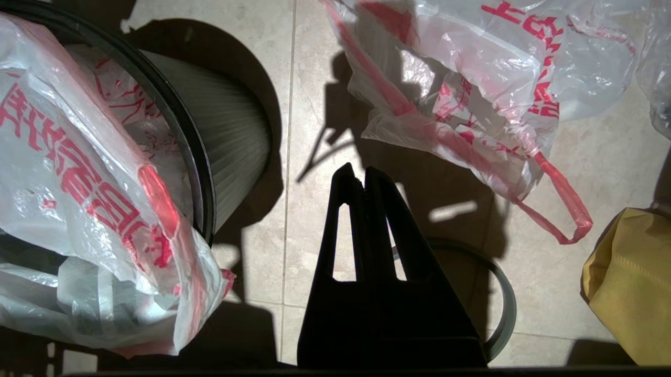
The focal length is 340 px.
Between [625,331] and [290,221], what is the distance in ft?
1.677

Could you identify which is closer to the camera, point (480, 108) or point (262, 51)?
point (480, 108)

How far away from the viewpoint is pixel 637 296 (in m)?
0.441

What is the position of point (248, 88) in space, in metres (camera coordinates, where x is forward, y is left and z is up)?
(0.474, 0.122, 0.142)

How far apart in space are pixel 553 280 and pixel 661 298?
0.125 m

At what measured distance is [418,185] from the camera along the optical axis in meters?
0.494

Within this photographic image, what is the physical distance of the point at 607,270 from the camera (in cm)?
49.2

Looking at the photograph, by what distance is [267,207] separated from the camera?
52.5cm

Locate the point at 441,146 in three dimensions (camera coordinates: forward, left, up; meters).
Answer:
(0.326, -0.103, 0.042)

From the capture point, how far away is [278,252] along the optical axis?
0.546 m

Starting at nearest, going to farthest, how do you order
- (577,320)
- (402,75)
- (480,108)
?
(480,108)
(402,75)
(577,320)

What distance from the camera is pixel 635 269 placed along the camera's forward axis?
0.432 meters

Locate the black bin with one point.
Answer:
(236,136)

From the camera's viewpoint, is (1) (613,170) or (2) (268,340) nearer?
(1) (613,170)

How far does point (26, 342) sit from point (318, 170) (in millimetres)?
670

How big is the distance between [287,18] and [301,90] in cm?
9.5

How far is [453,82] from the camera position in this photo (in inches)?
14.44

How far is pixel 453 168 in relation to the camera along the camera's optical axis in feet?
1.588
